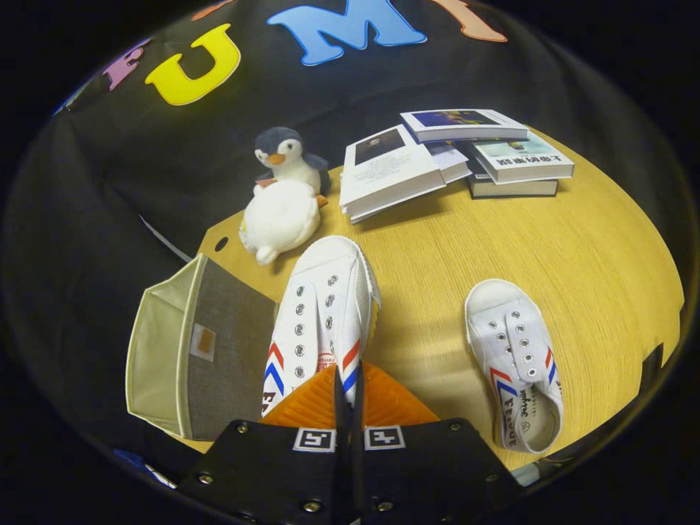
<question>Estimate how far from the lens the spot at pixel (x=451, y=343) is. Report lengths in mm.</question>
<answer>Approx. 249 millimeters</answer>
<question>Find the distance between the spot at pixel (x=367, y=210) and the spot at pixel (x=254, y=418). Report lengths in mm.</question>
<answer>Approx. 379 millimeters</answer>
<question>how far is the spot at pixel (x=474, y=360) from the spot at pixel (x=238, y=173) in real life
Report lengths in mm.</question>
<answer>Approx. 837 millimeters</answer>
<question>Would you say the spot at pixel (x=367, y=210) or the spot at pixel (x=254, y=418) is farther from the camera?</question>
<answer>The spot at pixel (x=367, y=210)</answer>
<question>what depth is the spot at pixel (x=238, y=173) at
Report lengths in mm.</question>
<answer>Approx. 690 millimeters</answer>
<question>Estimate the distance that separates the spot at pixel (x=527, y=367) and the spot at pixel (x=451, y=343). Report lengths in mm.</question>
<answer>Approx. 108 millimeters</answer>
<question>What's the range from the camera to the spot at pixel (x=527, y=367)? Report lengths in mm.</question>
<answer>Approx. 148 millimeters</answer>
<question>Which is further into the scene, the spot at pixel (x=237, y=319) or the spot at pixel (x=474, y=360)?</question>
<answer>The spot at pixel (x=237, y=319)</answer>
